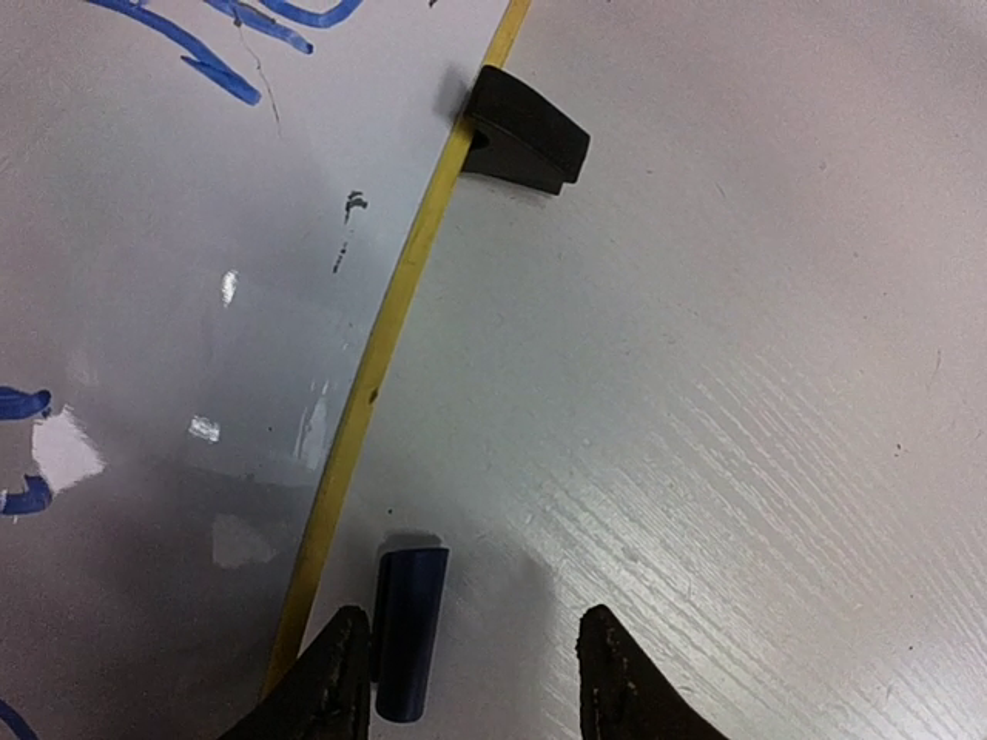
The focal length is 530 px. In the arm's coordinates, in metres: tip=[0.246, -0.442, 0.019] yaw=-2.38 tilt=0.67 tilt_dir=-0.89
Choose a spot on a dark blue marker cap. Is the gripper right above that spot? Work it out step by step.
Dark blue marker cap: at (412, 574)
Spot straight below the gripper: (477, 605)
Offset right in the image ≈ -0.014 m
Offset up in the image ≈ 0.008 m
Image right, in the arm's axes = (cos(yaw), sin(yaw)) = (cos(-2.38), sin(-2.38)) = (-0.724, -0.690)
Image up, in the arm's axes = (-sin(yaw), cos(yaw)) = (0.690, -0.724)
Move = offset right × image right + offset up × image up = -0.014 × (-0.724, -0.690) + 0.008 × (0.690, -0.724) = (0.016, 0.004) m
New position = tip + move = (0.246, -0.442) + (0.016, 0.004) = (0.262, -0.438) m
Length of the move = √(0.016² + 0.004²) = 0.016 m
Lined up (within 0.02 m)? 0.016 < 0.02, so yes
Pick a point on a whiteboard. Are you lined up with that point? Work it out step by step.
Whiteboard: at (210, 196)
Spot straight below the gripper: (477, 605)
Offset right in the image ≈ -0.043 m
Offset up in the image ≈ 0.069 m
Image right, in the arm's axes = (cos(yaw), sin(yaw)) = (cos(-2.38), sin(-2.38)) = (-0.724, -0.690)
Image up, in the arm's axes = (-sin(yaw), cos(yaw)) = (0.690, -0.724)
Move = offset right × image right + offset up × image up = -0.043 × (-0.724, -0.690) + 0.069 × (0.690, -0.724) = (0.079, -0.020) m
New position = tip + move = (0.246, -0.442) + (0.079, -0.020) = (0.325, -0.462) m
Length of the move = √(0.079² + (-0.020)²) = 0.081 m
Lined up (within 0.02 m)? 0.081 ≥ 0.02, so no
